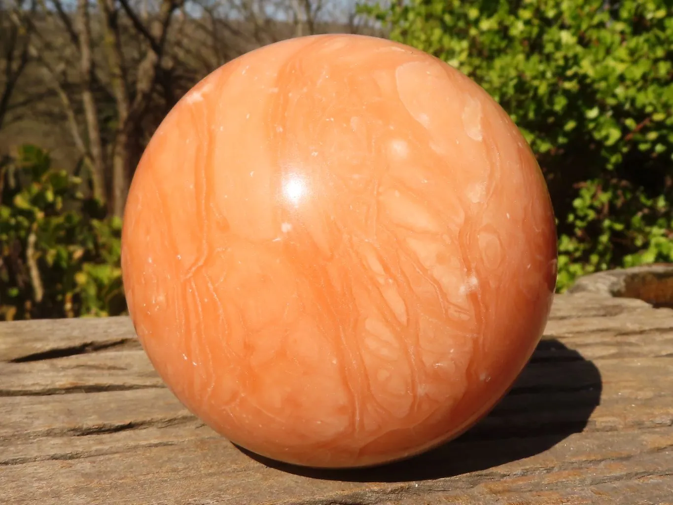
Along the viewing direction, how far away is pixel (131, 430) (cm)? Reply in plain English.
Around 26.2 cm.
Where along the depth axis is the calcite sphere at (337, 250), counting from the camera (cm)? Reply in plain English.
20.8 cm, roughly.
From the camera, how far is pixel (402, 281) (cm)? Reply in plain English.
I'd say 20.9 cm.
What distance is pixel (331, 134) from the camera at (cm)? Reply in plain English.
Around 21.2 cm.
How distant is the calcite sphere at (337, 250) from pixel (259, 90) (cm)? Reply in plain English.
4.8 cm or so.
